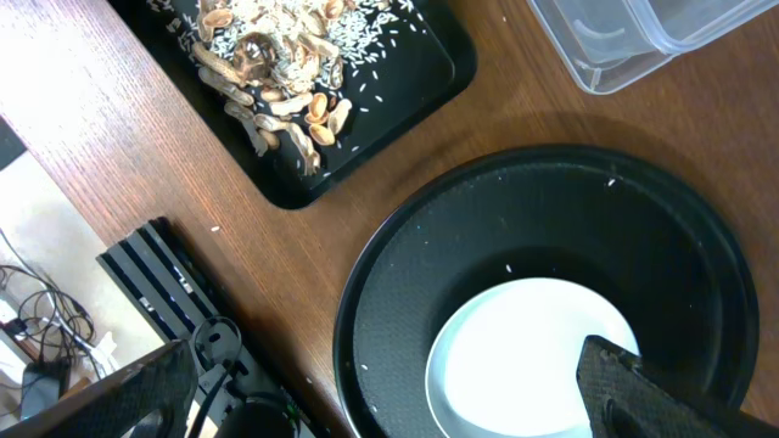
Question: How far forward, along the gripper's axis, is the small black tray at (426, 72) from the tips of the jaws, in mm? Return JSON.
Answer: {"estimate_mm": 267}

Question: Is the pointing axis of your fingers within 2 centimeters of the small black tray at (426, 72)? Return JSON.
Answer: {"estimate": false}

